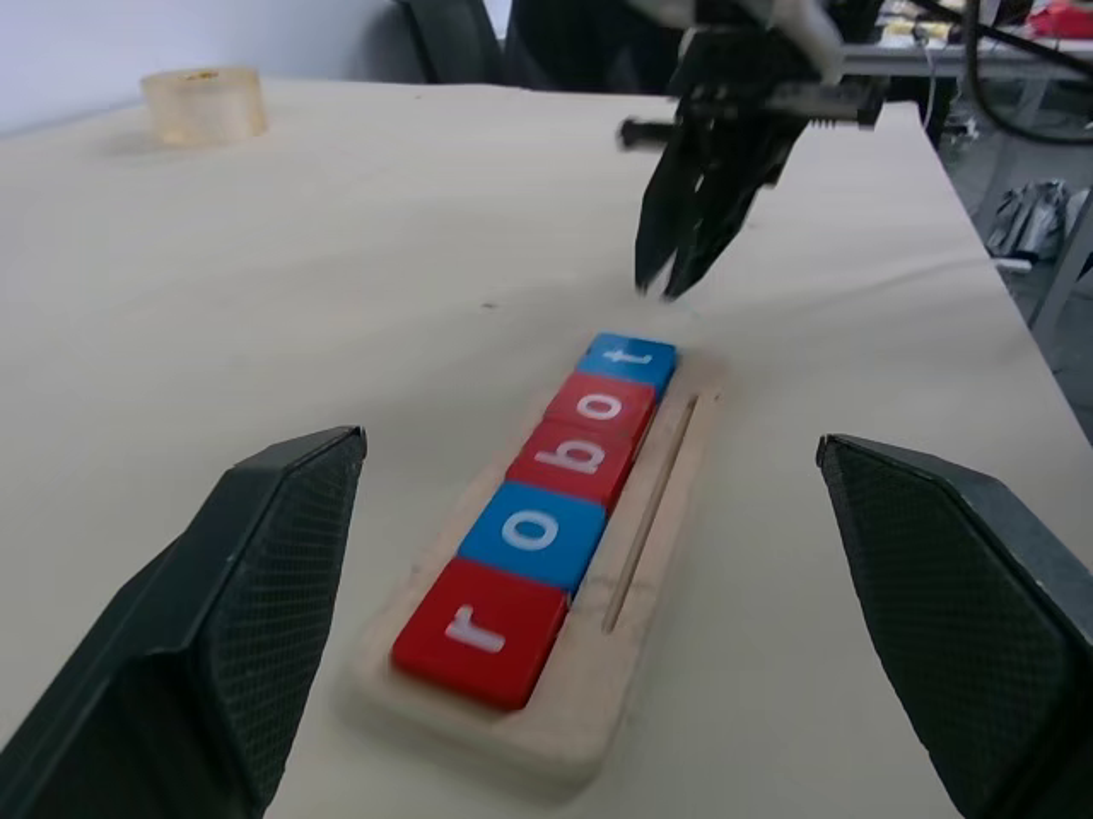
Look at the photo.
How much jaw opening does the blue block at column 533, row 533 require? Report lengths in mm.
31 mm
